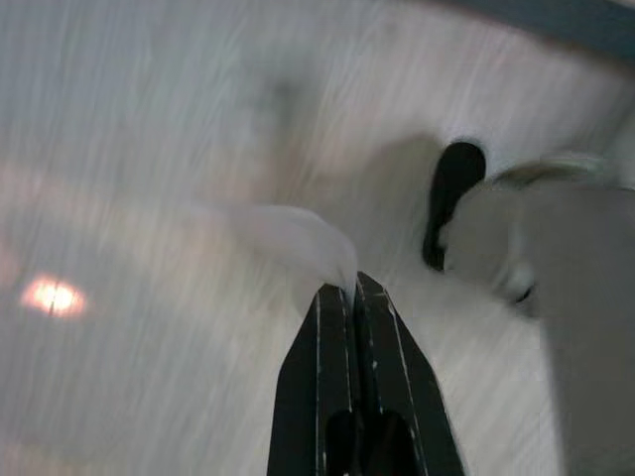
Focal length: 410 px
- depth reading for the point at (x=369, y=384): 69 mm
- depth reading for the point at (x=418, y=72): 562 mm
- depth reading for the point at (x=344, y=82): 570 mm
